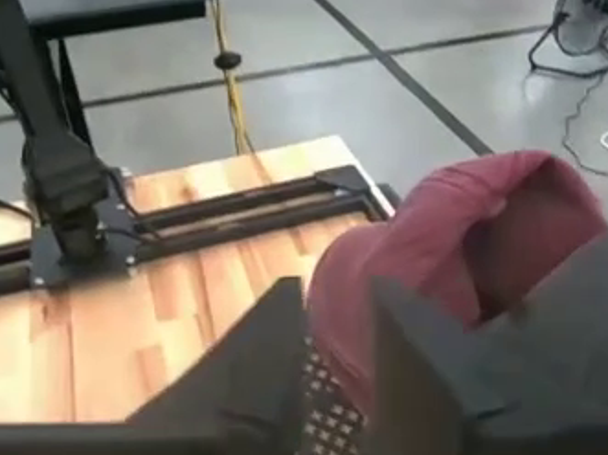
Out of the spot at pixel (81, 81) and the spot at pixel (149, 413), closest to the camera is the spot at pixel (149, 413).
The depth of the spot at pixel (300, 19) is 3.46 m.
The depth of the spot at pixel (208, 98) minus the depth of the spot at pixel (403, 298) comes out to 2.69 m.
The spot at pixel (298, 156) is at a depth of 0.90 m.
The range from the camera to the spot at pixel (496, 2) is 3.58 m.
